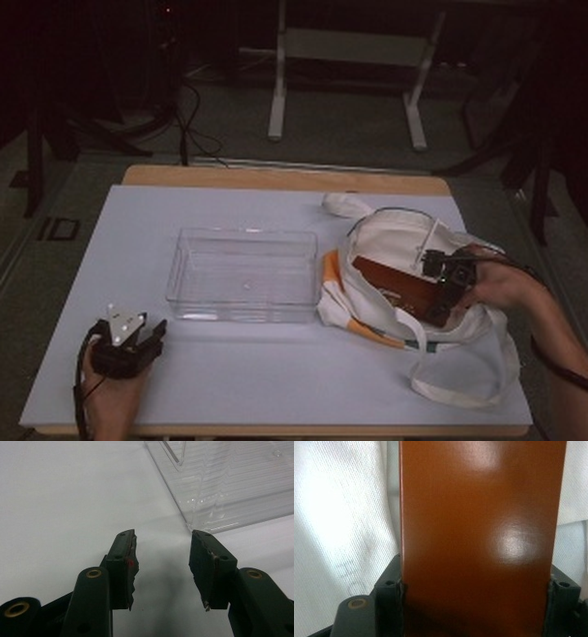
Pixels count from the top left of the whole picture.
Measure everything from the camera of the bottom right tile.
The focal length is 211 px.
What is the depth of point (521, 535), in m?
0.075
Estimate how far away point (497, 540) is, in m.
0.076
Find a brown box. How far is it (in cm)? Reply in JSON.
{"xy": [479, 537], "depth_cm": 7.6}
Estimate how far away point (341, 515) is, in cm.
10.2
